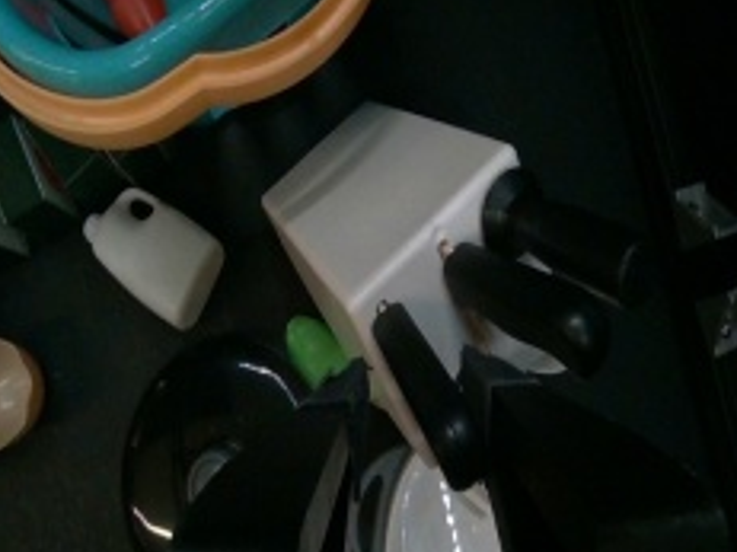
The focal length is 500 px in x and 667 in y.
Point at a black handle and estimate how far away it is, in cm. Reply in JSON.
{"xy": [556, 317], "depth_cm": 12.9}
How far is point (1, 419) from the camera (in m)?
0.257
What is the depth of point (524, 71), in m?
0.324
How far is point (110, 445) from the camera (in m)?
0.277
